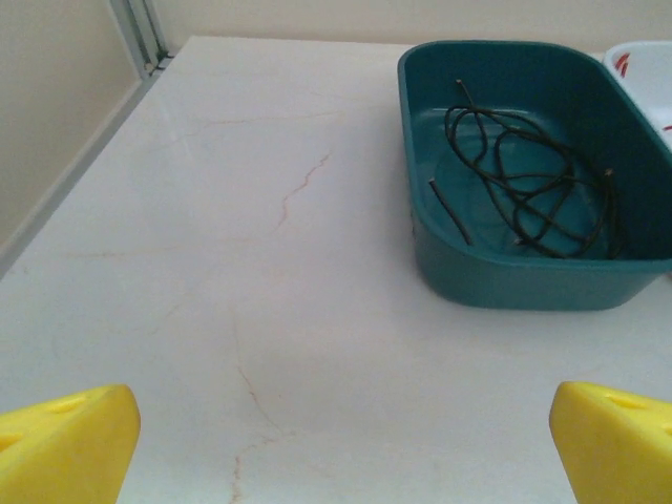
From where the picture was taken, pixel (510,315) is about 10in away.
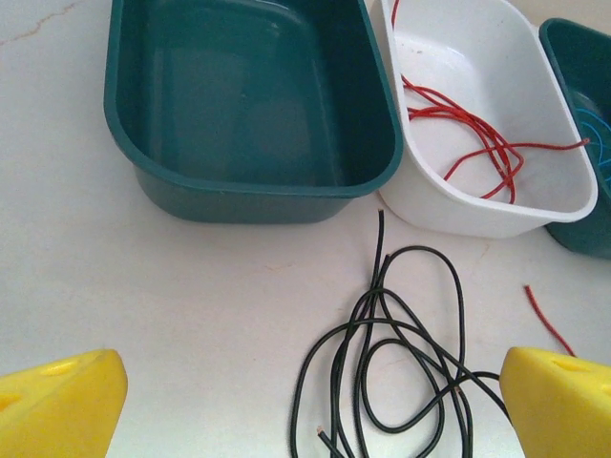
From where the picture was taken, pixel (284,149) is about 11in away.
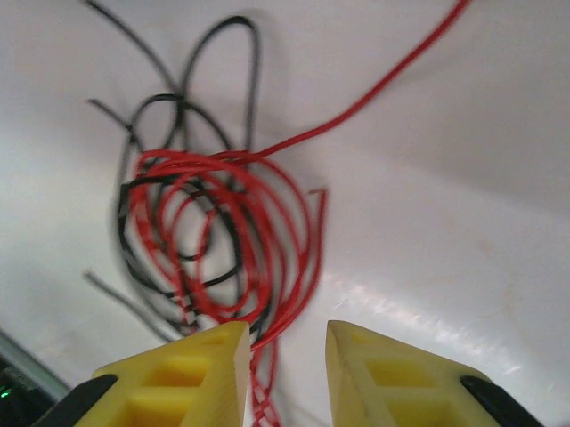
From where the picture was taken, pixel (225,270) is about 8in away.
